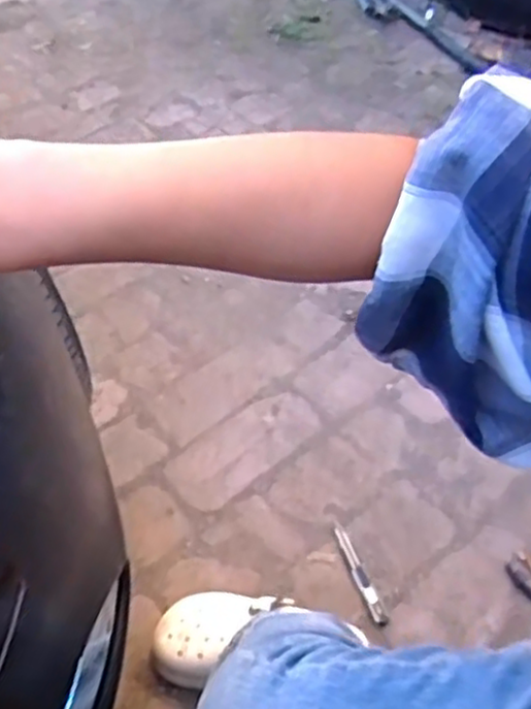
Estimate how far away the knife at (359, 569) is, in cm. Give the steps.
Edges: (333, 524), (384, 627)
Actual size across the line of sight ≈ 15.0 cm
Size in pixels = √((384 - 333)² + (627 - 524)²) = 115 px
Focal length ≈ 740 px
Depth = focal length · actual size / size in pixels = 740 · 15.0 / 115 = 96.5 cm
